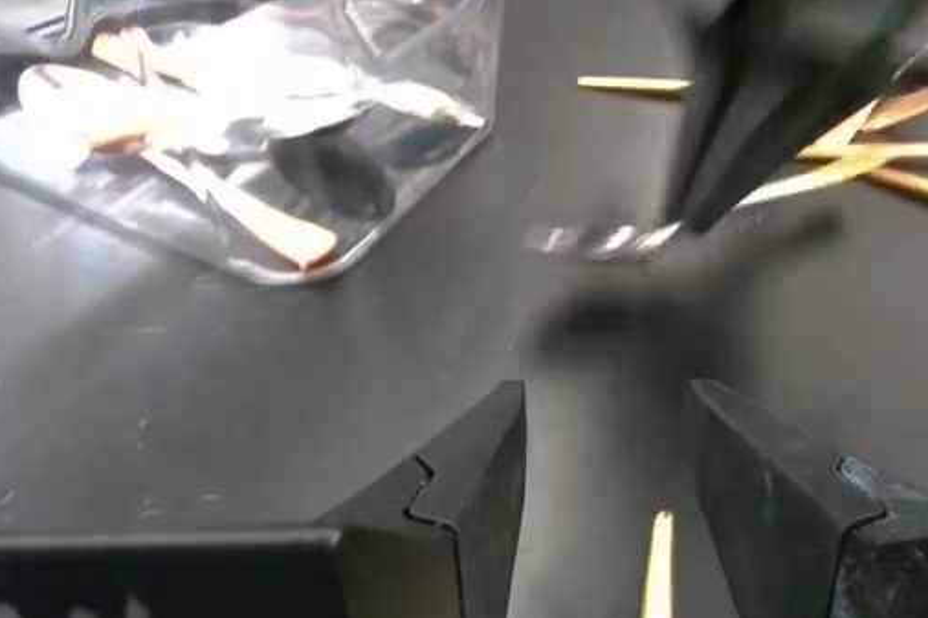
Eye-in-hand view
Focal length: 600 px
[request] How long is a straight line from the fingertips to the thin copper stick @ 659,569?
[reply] 2.5 inches.
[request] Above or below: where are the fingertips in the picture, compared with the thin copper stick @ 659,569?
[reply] Above.
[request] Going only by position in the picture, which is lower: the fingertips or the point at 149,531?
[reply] The point at 149,531.
